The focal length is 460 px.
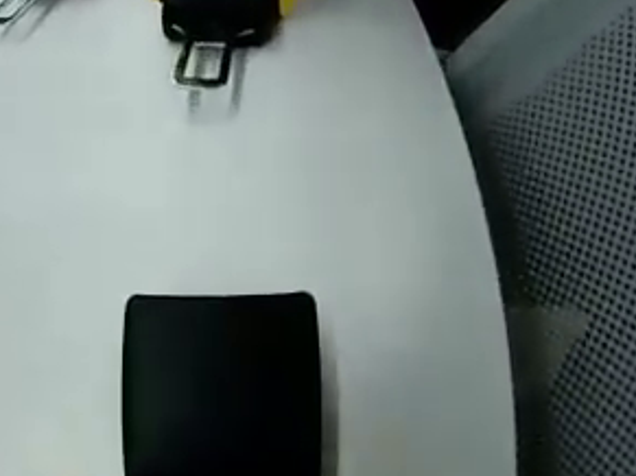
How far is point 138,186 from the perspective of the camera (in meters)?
0.156

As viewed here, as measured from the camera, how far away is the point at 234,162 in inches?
6.57

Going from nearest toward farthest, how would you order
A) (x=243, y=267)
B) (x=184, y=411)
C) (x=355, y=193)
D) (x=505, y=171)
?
1. (x=184, y=411)
2. (x=243, y=267)
3. (x=355, y=193)
4. (x=505, y=171)

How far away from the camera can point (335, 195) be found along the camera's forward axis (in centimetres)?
16.7

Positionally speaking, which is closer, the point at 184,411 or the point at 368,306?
the point at 184,411

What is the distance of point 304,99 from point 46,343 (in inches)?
5.37

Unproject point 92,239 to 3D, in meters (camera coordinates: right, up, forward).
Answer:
(-0.076, 0.001, 0.144)

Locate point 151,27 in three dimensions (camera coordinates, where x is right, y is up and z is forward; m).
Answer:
(-0.075, 0.105, 0.199)

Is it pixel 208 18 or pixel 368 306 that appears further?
pixel 208 18

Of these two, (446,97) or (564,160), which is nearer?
(564,160)

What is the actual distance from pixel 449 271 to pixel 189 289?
3.53 inches

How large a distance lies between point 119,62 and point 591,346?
22.6cm

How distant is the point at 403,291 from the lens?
0.505 feet

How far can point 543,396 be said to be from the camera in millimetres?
161

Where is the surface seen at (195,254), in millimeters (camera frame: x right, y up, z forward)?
(-40, -5, 148)

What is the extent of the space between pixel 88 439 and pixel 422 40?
23.0 cm

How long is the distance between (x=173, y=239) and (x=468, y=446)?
0.391 ft

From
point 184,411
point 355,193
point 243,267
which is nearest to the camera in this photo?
point 184,411

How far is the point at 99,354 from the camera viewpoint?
12.7 cm

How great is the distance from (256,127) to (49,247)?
9.0 centimetres

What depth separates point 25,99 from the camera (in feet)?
0.553

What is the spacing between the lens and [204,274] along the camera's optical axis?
14.5cm

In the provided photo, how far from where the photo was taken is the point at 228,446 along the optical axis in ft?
0.315
